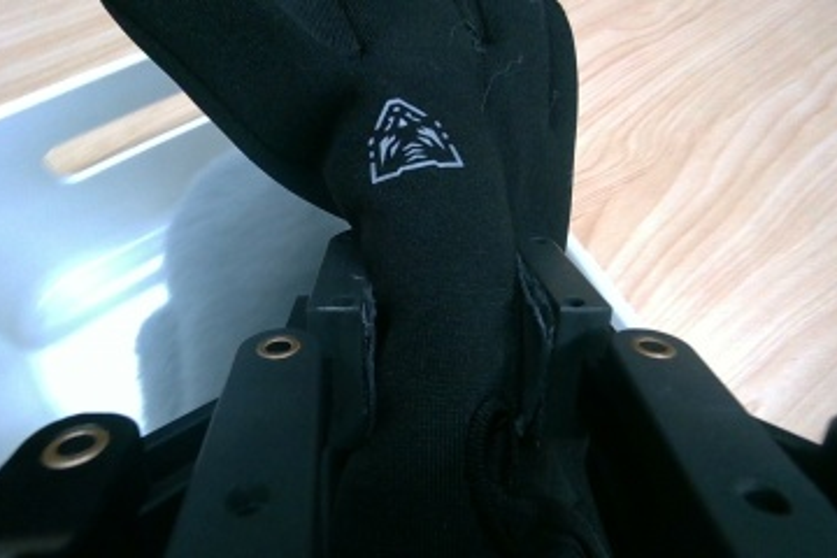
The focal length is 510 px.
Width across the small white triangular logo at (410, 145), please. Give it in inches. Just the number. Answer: 0.6
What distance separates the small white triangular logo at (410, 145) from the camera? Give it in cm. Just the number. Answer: 9.6
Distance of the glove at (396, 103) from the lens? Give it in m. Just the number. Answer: 0.099
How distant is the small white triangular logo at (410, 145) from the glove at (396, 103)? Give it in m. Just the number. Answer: 0.010
